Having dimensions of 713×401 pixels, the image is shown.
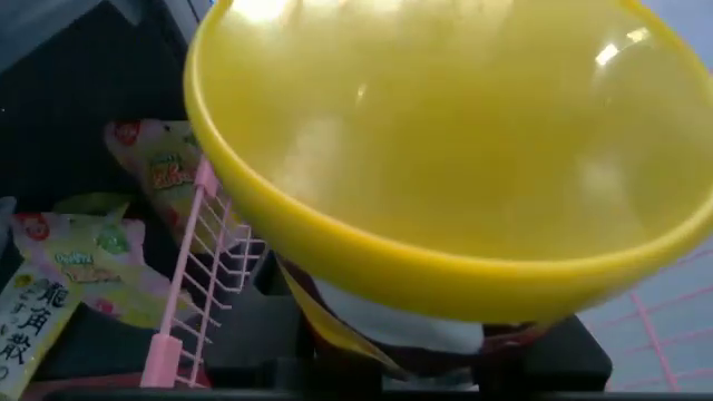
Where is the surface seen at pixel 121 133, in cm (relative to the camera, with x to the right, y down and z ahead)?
(-29.2, -9.0, 46.7)

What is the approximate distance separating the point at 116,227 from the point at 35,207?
0.414 meters

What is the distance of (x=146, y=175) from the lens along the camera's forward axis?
489 millimetres

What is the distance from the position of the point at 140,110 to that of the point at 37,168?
258mm

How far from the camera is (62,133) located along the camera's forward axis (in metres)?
0.510

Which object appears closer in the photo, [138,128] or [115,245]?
[115,245]

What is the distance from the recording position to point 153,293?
0.437 m

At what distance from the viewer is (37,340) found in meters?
0.495

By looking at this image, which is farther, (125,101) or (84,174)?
(84,174)

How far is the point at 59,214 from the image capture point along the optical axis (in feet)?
1.286

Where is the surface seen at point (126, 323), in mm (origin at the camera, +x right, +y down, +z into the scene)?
(-320, 171, 524)

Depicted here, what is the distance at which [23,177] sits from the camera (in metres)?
0.596

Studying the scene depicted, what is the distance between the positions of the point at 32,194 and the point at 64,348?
0.292m

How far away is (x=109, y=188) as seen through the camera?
2.031 feet

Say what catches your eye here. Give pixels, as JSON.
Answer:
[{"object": "yellow lid", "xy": [433, 145]}]

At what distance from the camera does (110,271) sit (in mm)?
406

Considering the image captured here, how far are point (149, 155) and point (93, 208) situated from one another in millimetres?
232

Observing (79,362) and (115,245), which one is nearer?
(115,245)
